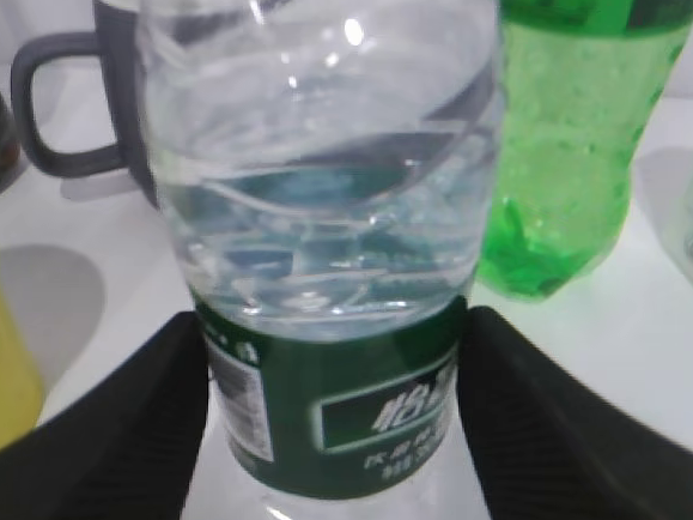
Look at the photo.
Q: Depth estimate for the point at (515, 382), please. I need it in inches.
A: 3.6 in.
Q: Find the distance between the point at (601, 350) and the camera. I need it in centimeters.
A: 17.7 cm.
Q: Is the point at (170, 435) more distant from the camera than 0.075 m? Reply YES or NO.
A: YES.
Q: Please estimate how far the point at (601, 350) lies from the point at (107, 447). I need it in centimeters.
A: 14.7 cm.
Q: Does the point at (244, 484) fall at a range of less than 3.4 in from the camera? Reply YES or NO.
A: NO.
